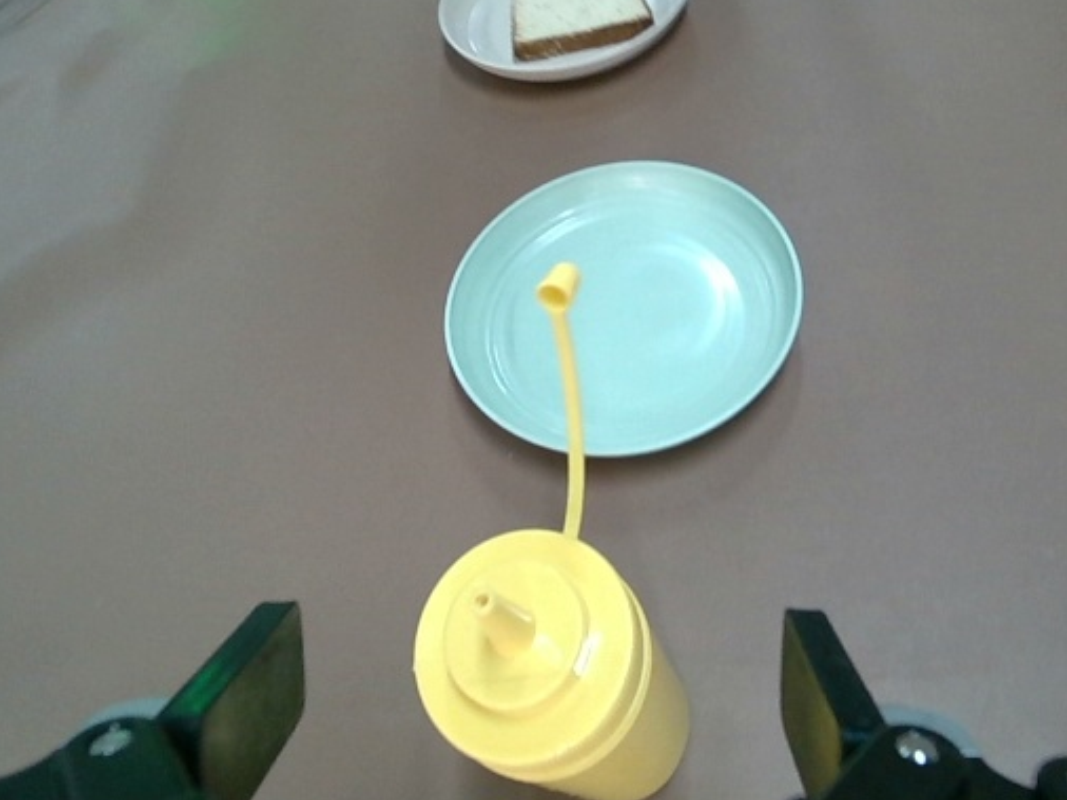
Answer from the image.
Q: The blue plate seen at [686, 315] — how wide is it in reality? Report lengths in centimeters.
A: ~19.8 centimeters
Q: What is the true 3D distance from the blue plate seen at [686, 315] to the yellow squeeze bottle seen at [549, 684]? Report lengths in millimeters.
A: ~282 millimeters
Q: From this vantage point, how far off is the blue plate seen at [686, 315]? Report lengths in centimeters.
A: ~46.0 centimeters
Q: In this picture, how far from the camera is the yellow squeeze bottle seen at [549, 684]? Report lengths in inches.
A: ~7.9 inches
